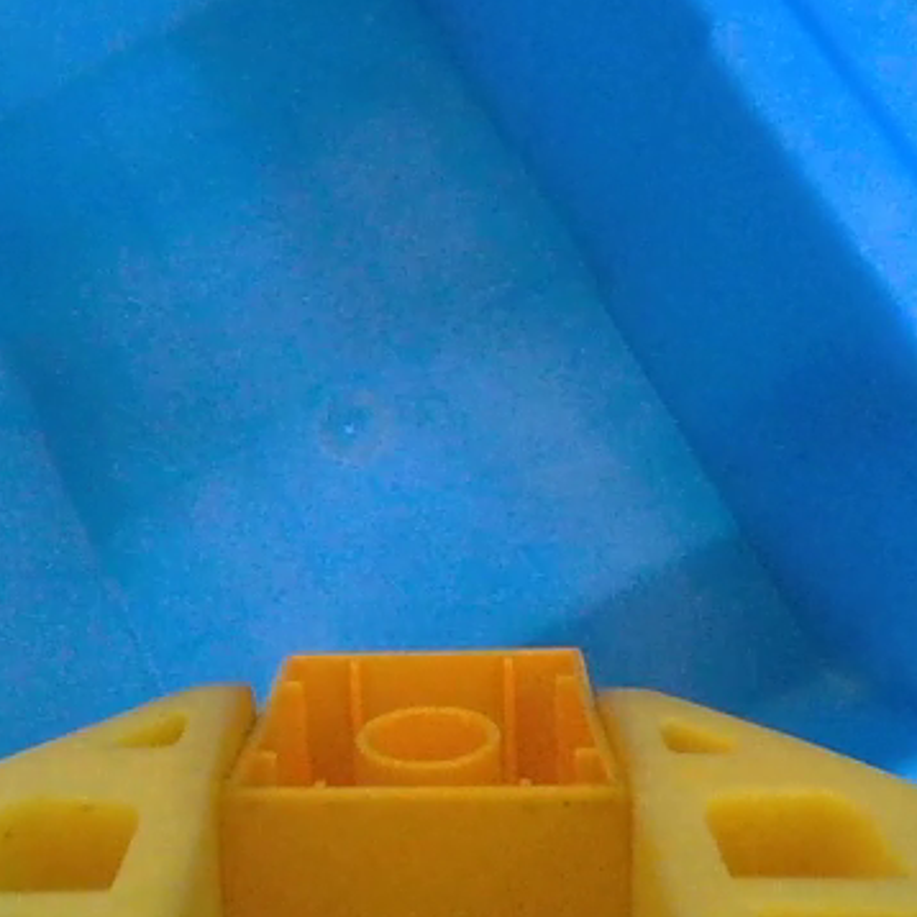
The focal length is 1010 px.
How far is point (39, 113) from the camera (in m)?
0.242
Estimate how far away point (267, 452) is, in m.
0.224
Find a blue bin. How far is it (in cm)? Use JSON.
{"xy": [703, 242], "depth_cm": 15.7}
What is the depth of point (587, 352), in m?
0.222
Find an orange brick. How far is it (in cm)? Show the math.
Location: (426, 843)
Opposite edges: (224, 817), (631, 817)
Span in the image = 631 - 224 = 407 px
True span ~ 3.0 cm
Depth = focal length * true span / span in the image = 1010 * 3.0 / 407 = 7.4 cm
